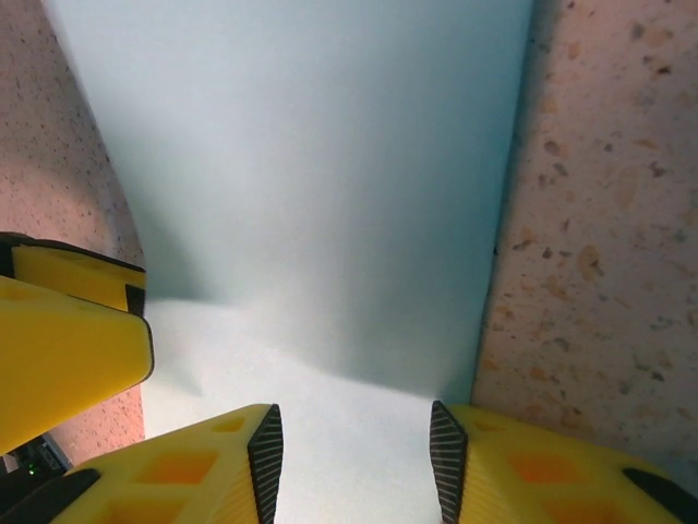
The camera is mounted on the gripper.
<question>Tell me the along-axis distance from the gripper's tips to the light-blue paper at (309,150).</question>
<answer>3.6 centimeters ahead.</answer>
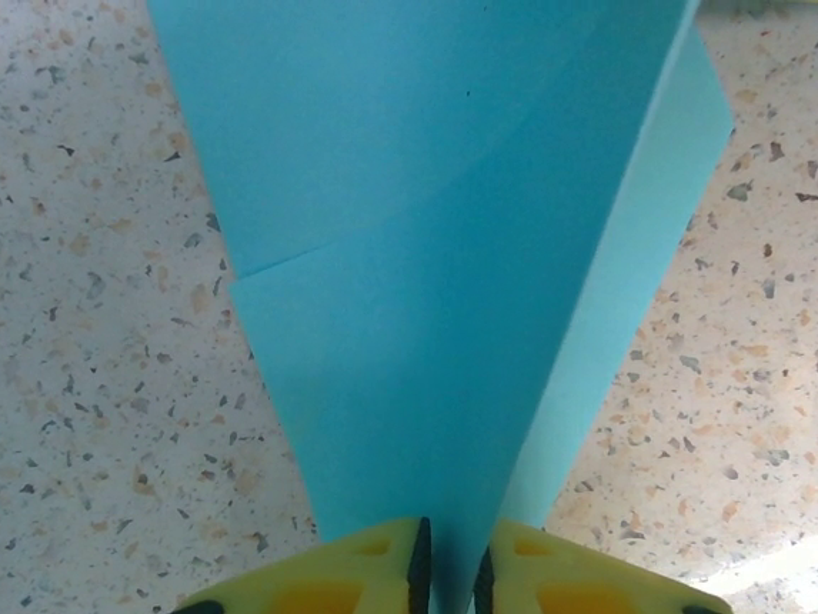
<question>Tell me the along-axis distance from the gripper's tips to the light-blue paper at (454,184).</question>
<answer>3.8 centimeters ahead.</answer>
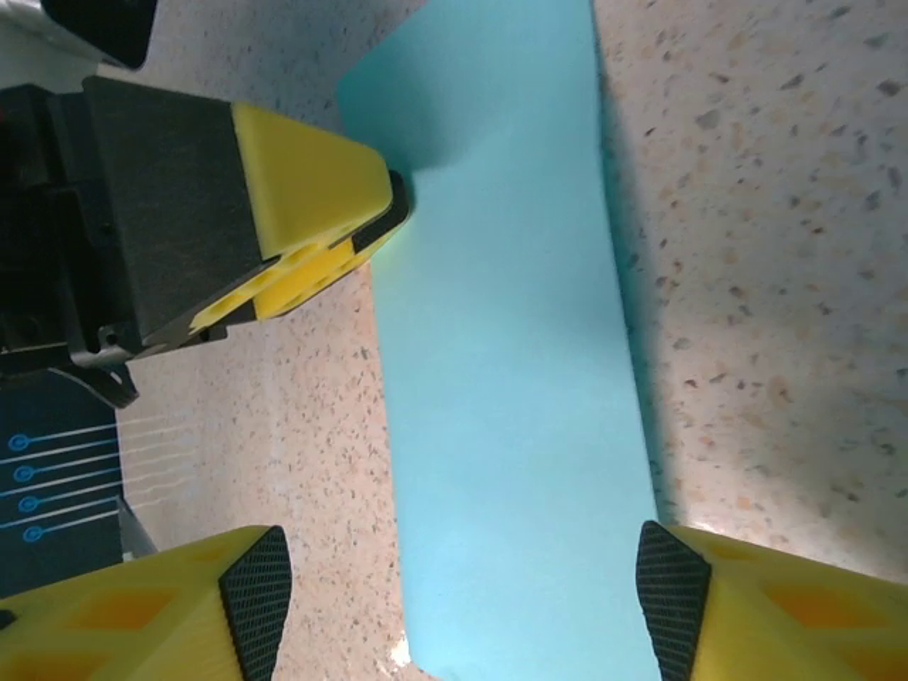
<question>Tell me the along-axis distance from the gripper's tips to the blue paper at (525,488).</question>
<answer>5.1 centimeters ahead.</answer>
